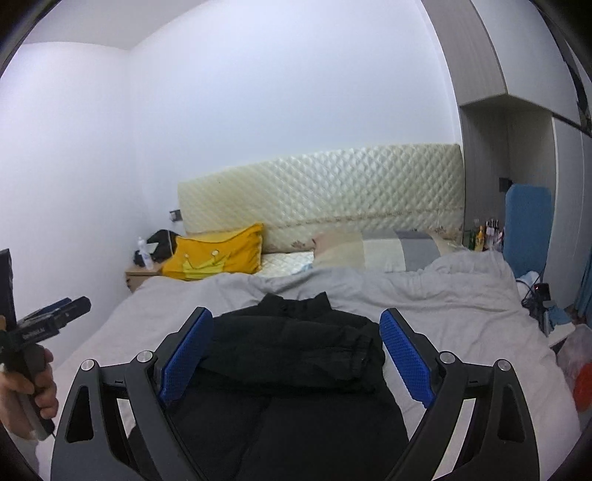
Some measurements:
Q: What's the depth to pixel (x=201, y=338)?
A: Its depth is about 9.4 centimetres.
Q: Give the depth of pixel (x=483, y=175) relative to the camera.
A: 87.3 centimetres or so.
Q: Can you tell me whether pixel (x=333, y=173) or pixel (x=171, y=245) is closer to the camera?
A: pixel (x=333, y=173)
Q: Which of pixel (x=223, y=264) or pixel (x=354, y=267) is the shorter distance from the camera?
A: Pixel (x=354, y=267) is in front.
